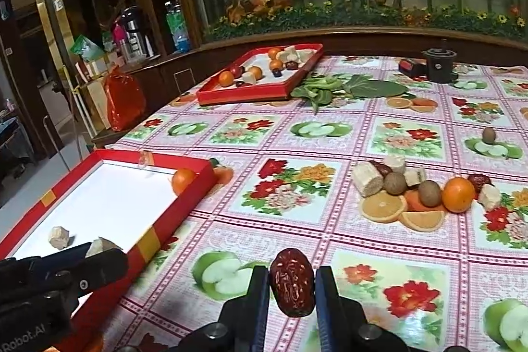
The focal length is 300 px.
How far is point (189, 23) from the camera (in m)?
1.228
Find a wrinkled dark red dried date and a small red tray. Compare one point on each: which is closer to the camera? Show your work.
Wrinkled dark red dried date: at (291, 271), depth: about 11.0 cm
Small red tray: at (270, 89), depth: about 46.3 cm
Comparison: 11.0 < 46.3
Answer: wrinkled dark red dried date
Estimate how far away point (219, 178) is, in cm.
33.0
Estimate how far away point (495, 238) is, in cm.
20.2
